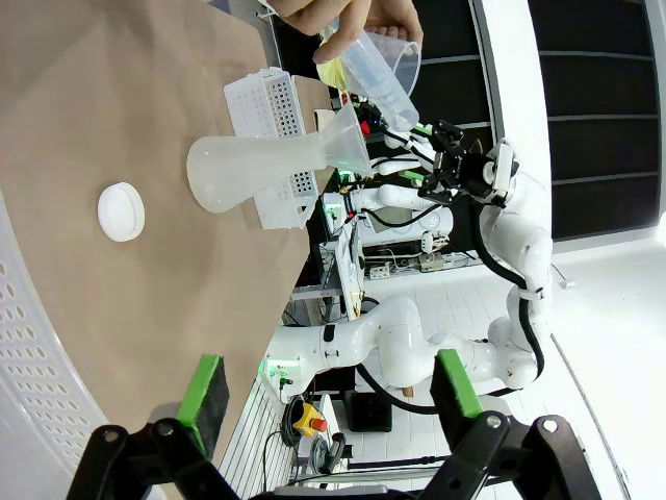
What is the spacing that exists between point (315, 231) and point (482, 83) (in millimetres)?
3082

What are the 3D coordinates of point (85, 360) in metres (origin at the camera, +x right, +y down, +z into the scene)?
(-0.190, 0.081, 0.240)

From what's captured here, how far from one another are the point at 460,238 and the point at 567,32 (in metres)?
2.977

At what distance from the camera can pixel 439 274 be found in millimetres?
4925

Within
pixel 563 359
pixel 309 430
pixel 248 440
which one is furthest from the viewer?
pixel 563 359

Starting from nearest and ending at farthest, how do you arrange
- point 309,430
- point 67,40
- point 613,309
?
1. point 67,40
2. point 309,430
3. point 613,309

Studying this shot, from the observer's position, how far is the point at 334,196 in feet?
6.582

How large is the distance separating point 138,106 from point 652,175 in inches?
219.17

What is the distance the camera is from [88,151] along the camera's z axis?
10.65 inches

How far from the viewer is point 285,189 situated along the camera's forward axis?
0.634 metres

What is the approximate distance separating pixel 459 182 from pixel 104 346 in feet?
1.902

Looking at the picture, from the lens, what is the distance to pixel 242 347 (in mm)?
527

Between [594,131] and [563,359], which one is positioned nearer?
[563,359]

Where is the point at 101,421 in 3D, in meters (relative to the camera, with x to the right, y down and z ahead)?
(-0.123, 0.088, 0.161)

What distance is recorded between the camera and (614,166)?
3.668 metres

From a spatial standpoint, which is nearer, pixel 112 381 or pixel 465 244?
pixel 112 381

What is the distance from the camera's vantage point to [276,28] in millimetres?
3778

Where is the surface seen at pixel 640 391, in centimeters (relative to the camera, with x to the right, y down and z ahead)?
(253.8, 110.8, 219.9)

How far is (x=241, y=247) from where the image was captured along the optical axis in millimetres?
576

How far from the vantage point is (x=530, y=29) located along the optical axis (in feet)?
10.349

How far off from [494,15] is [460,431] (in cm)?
437.0

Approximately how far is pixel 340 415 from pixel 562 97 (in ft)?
13.331

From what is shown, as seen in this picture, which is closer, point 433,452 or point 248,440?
point 248,440
